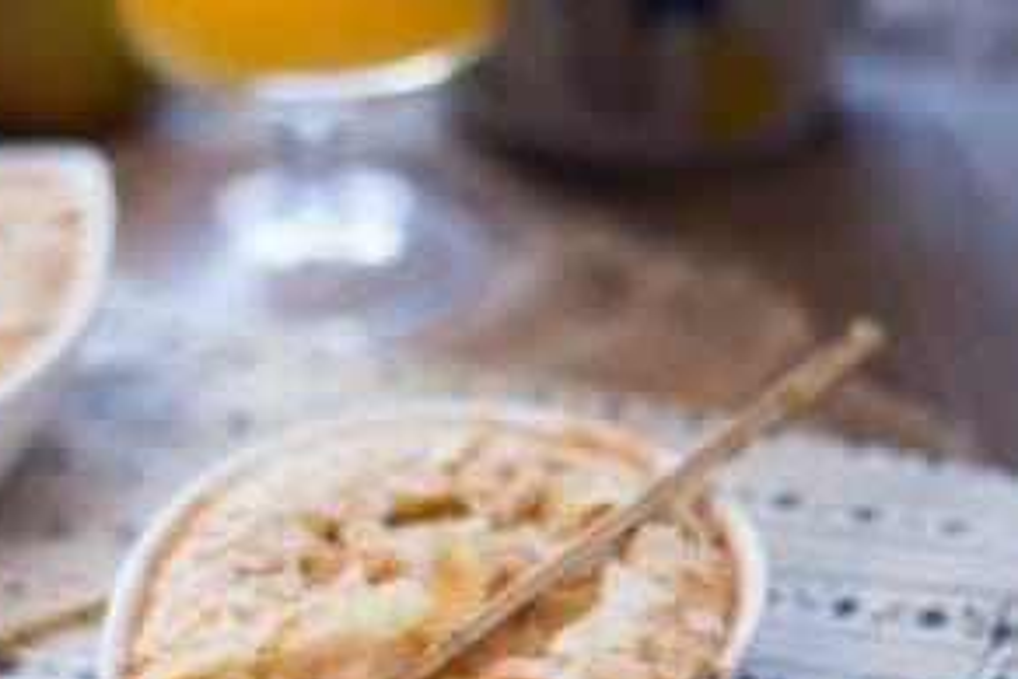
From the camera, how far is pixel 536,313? Approx. 0.808m.
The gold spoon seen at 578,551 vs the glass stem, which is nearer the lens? The gold spoon.
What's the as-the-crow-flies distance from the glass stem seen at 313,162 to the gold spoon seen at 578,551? Approx. 0.262m.
